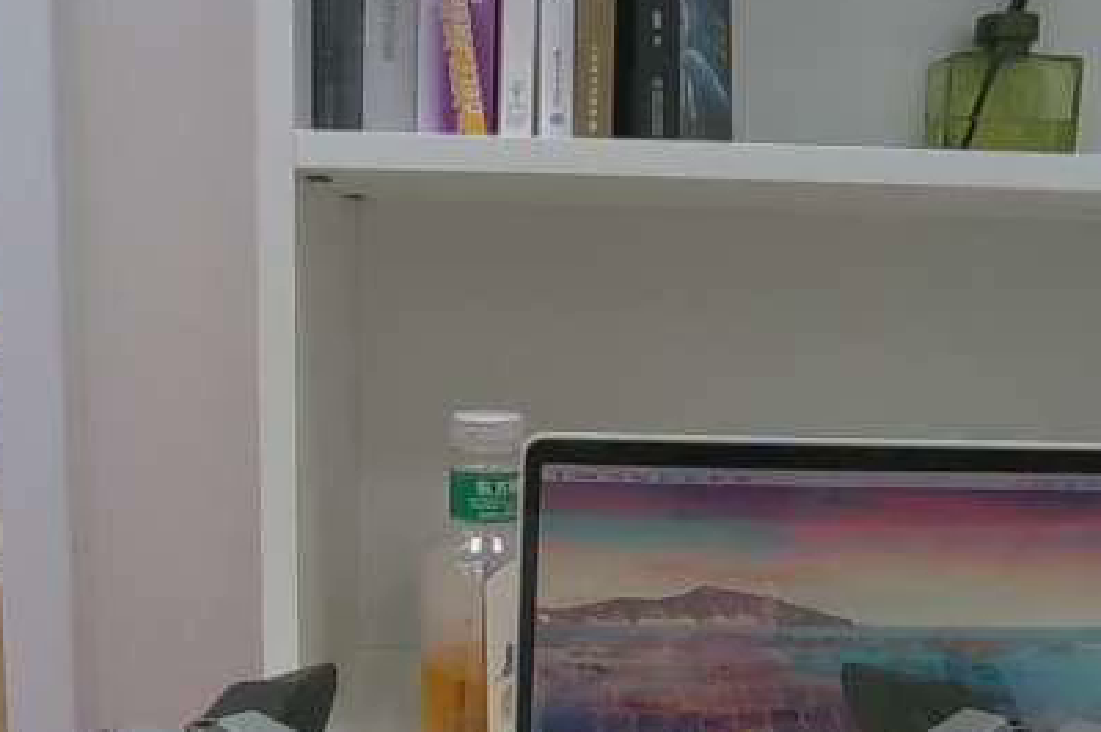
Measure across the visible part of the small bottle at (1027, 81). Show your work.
Real size ~ 9.7 cm
Edges: (930, 77), (1081, 84)
Size in pixels = sqrt((1081 - 930)**2 + (84 - 77)**2) = 151 px
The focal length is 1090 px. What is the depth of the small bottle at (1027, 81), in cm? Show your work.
Distance = focal length * real size / size in pixels = 1090 * 9.7 / 151 = 70.0 cm
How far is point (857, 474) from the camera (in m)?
0.451
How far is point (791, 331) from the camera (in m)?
0.775
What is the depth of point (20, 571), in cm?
75.4
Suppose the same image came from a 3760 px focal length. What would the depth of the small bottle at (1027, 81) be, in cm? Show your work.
Distance = focal length * real size / size in pixels = 3760 * 9.7 / 151 = 241.5 cm
